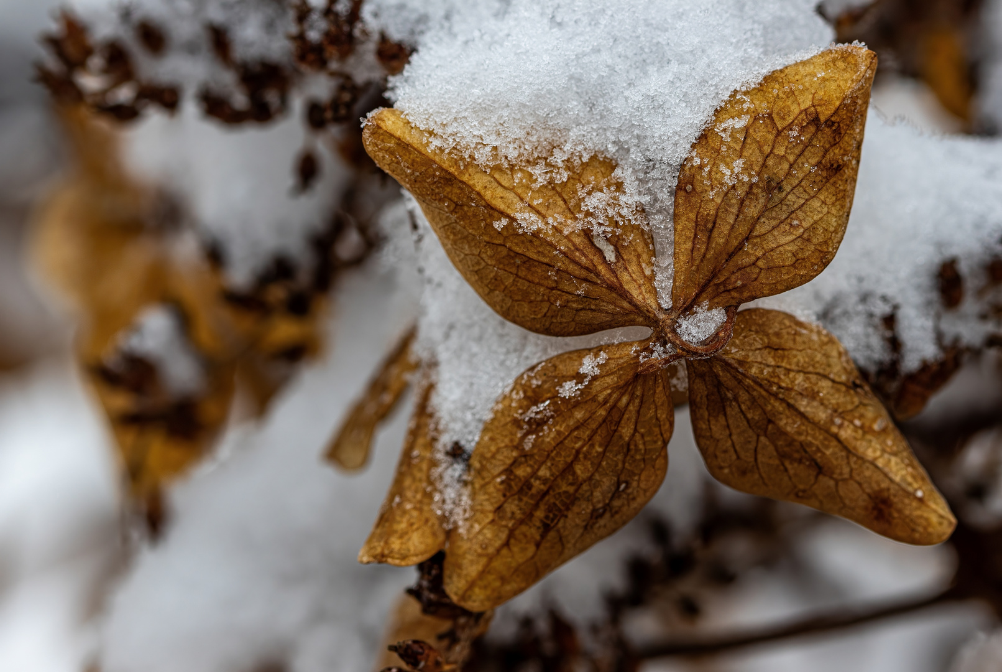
**What's the depth to the point at 437,272 in cm? Answer in JSON.**
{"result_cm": 7.5}

**Give an estimate of the distance between the point at 422,102 and the dried sepal at 529,234. In cm, please. Answer in JSON.**
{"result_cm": 0.9}

**Is the dried sepal at 529,234 nearer than 10cm to the camera or not? Answer in JSON.**
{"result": true}

